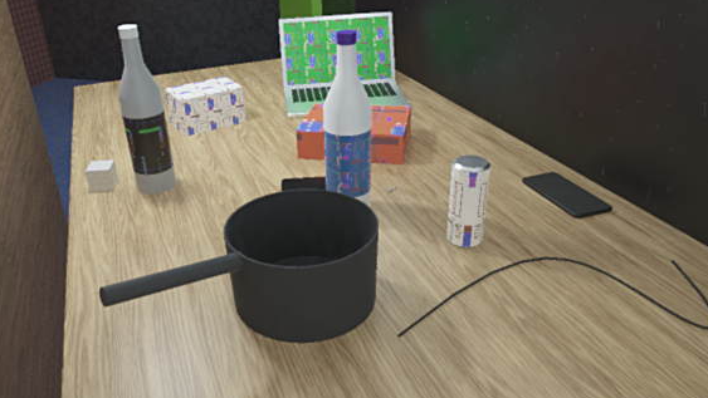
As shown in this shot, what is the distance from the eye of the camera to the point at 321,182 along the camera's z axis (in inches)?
44.02

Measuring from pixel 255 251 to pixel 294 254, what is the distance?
67 millimetres

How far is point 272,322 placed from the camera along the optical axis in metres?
0.732

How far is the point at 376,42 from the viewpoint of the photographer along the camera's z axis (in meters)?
1.633

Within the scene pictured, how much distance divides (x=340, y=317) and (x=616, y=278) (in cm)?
39.4

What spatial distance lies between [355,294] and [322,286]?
0.175ft

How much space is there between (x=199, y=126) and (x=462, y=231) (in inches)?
28.24

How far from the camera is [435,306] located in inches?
31.50

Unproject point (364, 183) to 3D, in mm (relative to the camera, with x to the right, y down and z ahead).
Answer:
(15, -24, 995)

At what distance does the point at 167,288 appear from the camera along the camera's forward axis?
644 millimetres

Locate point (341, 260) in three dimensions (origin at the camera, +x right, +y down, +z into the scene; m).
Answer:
(-0.015, 0.072, 0.698)

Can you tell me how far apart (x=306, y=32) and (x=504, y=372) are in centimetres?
115.1

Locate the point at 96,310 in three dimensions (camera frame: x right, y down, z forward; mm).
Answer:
(-354, 154, 794)

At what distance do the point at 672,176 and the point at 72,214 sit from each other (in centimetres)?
99.0

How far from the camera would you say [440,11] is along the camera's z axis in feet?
4.908

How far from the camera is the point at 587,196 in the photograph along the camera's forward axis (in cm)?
106.0

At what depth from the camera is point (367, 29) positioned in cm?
162.8

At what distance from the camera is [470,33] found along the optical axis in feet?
4.574
